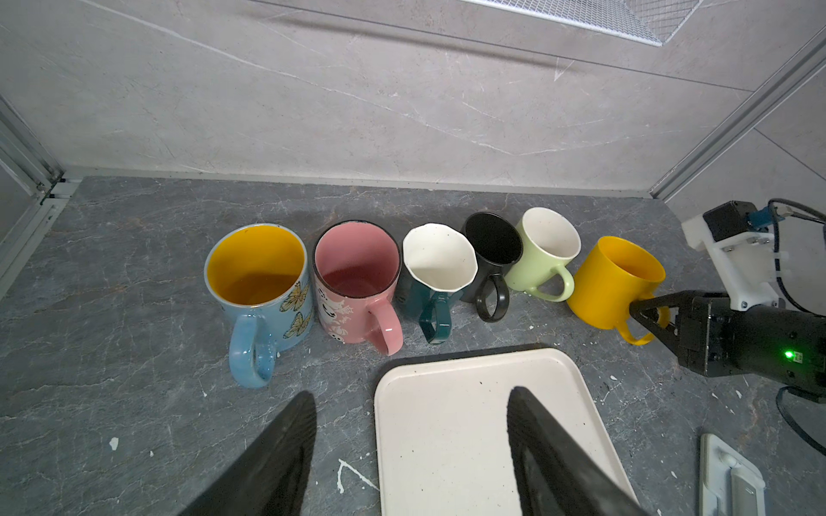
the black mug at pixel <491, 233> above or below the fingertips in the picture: Above
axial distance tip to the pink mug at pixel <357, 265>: 24.2 centimetres
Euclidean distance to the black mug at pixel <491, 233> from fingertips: 33.4 centimetres
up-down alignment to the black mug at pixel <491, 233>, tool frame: Down 8.0 centimetres
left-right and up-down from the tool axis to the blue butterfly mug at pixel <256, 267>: Left 16.5 centimetres, down 7.2 centimetres
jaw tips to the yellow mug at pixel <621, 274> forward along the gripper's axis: 23.1 centimetres
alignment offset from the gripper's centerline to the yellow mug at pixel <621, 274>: Right 25.4 centimetres, down 9.9 centimetres
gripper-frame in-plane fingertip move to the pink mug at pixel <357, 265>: Left 6.4 centimetres, down 9.0 centimetres
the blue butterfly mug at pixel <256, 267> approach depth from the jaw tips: 20.8 centimetres
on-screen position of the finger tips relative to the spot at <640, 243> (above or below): Below
